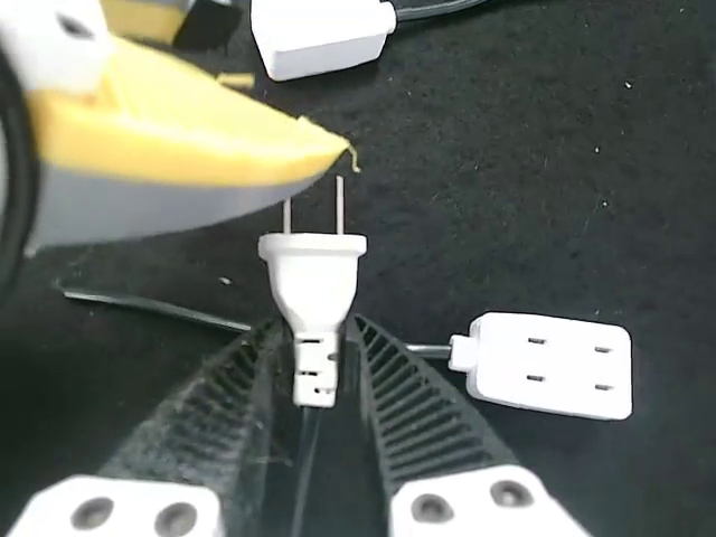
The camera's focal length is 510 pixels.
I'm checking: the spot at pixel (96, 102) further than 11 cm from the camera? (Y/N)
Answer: N
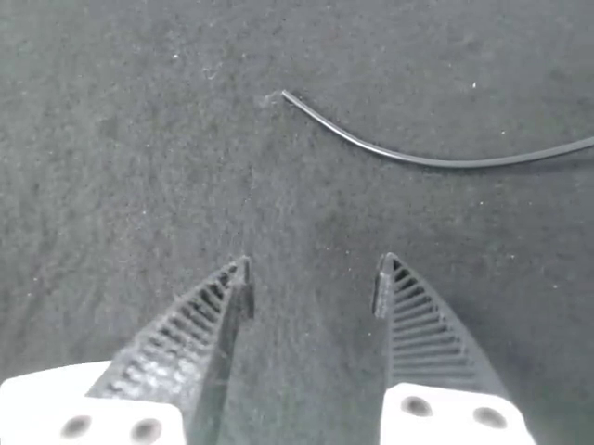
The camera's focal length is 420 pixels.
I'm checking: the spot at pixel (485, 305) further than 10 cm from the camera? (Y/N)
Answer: Y
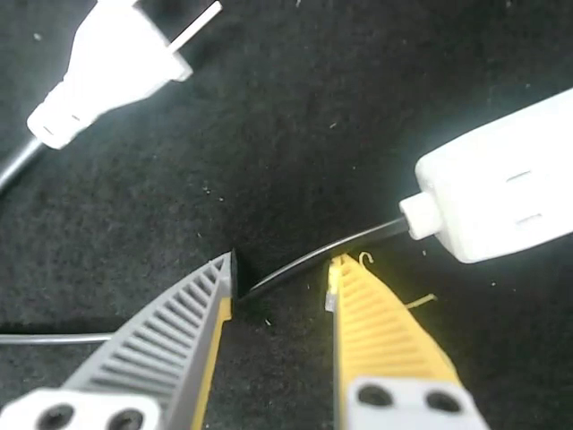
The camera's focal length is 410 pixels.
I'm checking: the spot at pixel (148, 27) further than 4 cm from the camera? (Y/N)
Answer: Y
